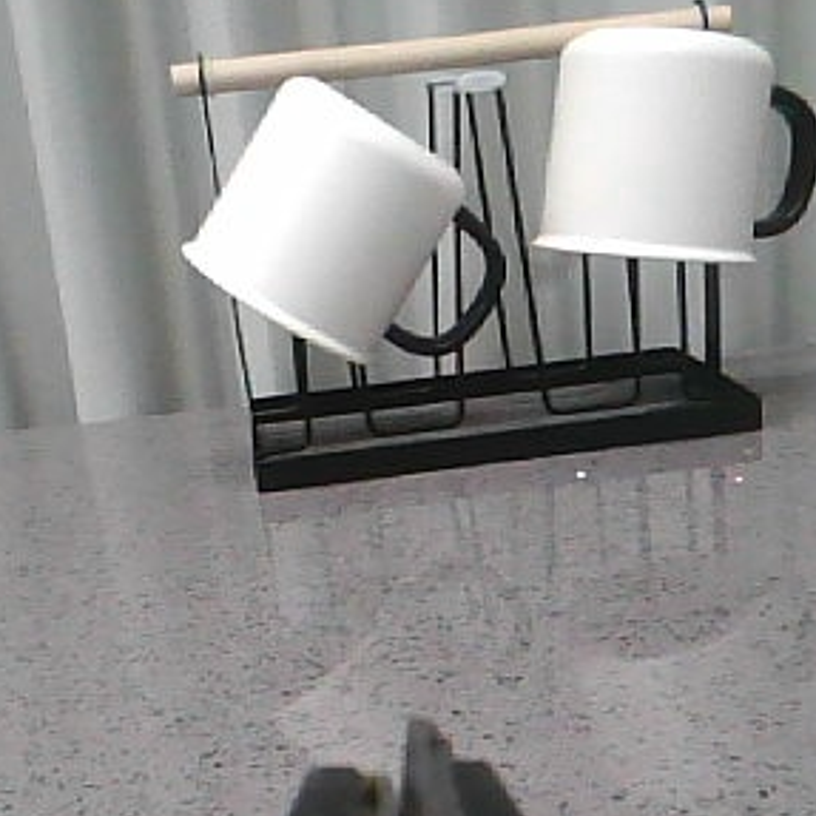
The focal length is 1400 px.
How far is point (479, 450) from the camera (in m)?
0.620
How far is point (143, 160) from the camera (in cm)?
75.4
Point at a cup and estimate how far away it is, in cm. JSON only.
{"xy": [319, 234], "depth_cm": 54.8}
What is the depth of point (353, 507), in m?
0.580
